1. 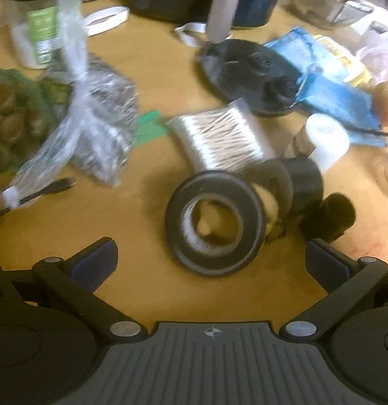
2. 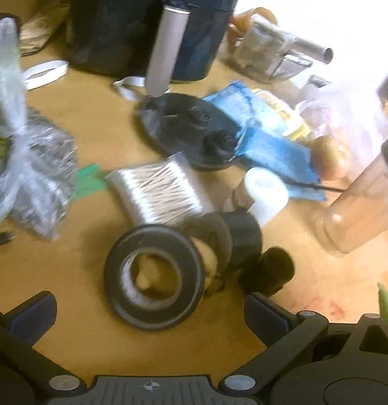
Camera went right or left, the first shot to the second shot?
right

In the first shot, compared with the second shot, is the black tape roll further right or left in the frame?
right

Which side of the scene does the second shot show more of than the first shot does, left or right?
right

